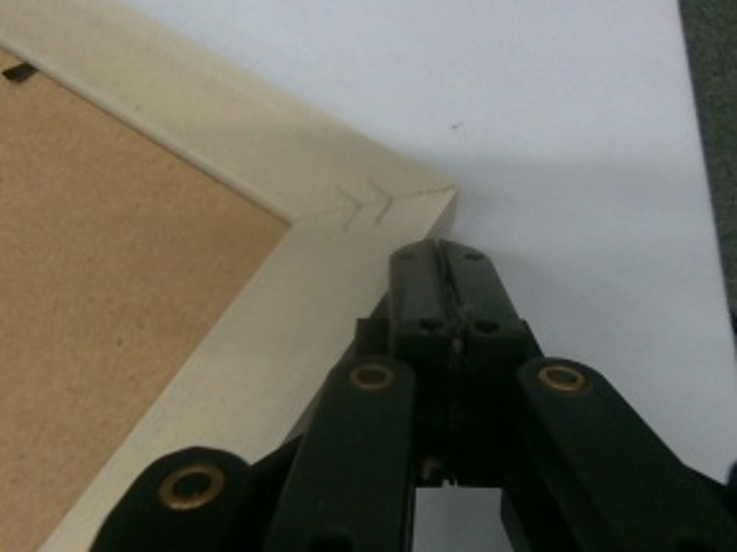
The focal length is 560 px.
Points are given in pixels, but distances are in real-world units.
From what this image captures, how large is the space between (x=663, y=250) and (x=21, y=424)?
138 mm

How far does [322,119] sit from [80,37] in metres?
0.078

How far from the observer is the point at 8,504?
0.330ft

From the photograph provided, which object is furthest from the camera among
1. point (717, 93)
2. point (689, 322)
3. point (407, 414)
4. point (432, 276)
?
point (717, 93)

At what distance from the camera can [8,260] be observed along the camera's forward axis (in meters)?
0.125

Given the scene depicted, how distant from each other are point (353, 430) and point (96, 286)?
0.082m

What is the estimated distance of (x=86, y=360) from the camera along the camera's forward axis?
4.43 inches

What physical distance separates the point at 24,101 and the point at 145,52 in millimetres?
34

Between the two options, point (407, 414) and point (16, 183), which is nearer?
point (407, 414)

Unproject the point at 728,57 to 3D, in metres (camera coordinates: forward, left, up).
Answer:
(0.907, -0.601, 0.365)

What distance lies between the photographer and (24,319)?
0.118 meters

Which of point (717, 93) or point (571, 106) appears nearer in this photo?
point (571, 106)

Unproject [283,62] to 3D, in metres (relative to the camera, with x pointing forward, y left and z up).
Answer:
(0.148, 0.023, 0.057)

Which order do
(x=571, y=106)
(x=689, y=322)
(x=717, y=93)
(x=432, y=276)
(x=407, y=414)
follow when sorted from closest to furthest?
(x=407, y=414), (x=432, y=276), (x=689, y=322), (x=571, y=106), (x=717, y=93)

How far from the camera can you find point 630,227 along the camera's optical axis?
4.98 inches

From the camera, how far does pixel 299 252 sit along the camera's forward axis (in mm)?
116

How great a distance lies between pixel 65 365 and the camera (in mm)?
112

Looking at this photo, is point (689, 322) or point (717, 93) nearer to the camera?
point (689, 322)

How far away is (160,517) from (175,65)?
12.4 cm

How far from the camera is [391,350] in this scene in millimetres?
79

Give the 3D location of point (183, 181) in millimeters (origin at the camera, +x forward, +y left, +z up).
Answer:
(132, 44, 22)

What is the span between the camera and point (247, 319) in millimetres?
109

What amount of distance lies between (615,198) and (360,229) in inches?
2.43
